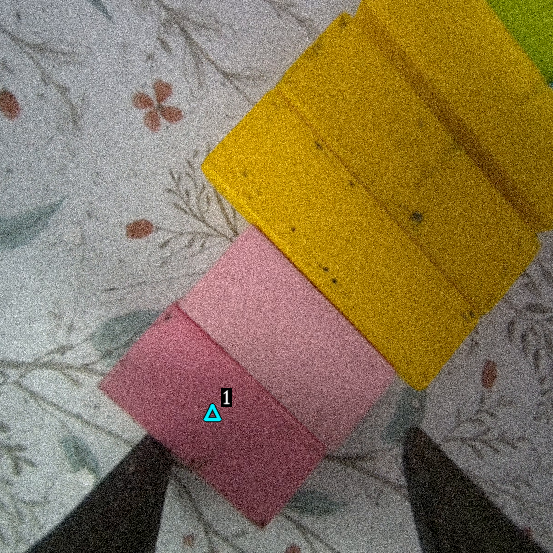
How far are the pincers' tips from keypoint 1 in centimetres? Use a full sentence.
Keypoint 1 is located 2.7 cm from the end effector's fingertips.
